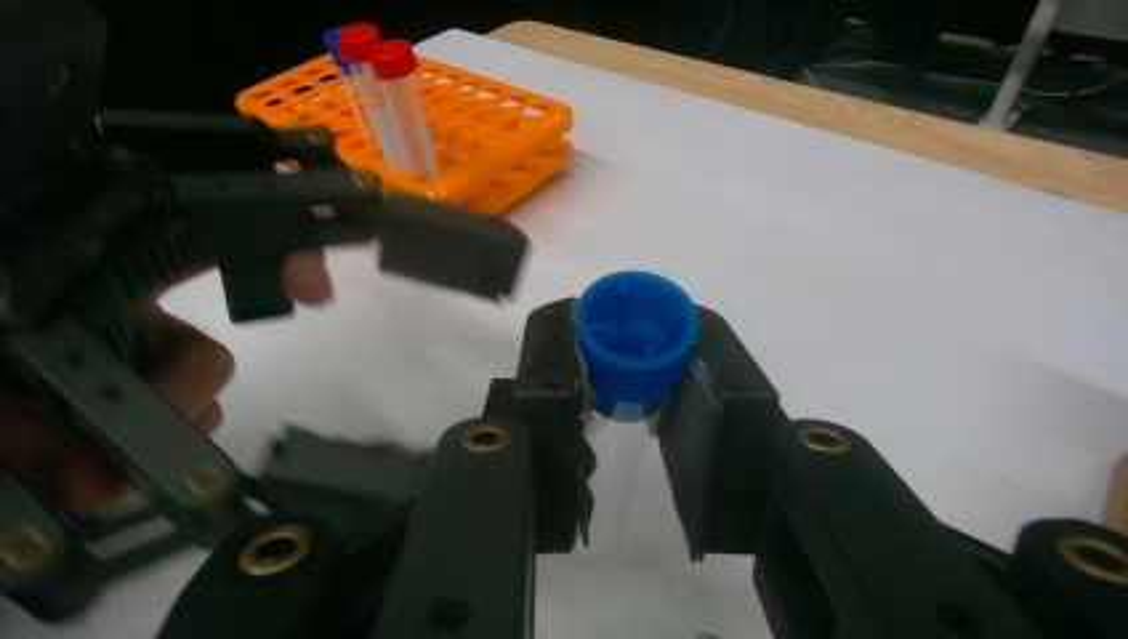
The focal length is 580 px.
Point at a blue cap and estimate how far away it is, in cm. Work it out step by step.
Position in the image: (637, 312)
Endpoints: (637, 272), (637, 403)
Size in the image = 403 − 272 = 131 px
Actual size ≈ 2.1 cm
Depth = focal length × actual size ÷ size in the image = 580 × 2.1 ÷ 131 = 9.3 cm
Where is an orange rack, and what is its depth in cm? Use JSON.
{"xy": [498, 126], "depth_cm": 35.8}
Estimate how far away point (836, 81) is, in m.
1.720
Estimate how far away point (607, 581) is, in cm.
20.8
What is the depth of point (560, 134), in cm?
35.7
